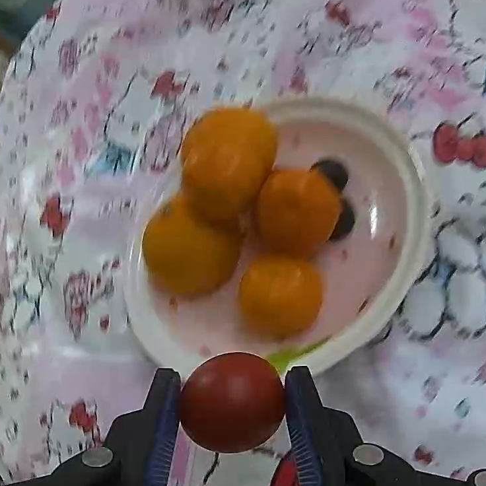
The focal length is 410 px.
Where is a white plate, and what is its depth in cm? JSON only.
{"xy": [401, 182], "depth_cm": 20.2}
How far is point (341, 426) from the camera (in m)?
0.088
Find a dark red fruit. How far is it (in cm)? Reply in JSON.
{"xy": [233, 401], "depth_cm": 11.5}
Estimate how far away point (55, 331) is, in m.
0.300
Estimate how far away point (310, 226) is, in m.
0.198
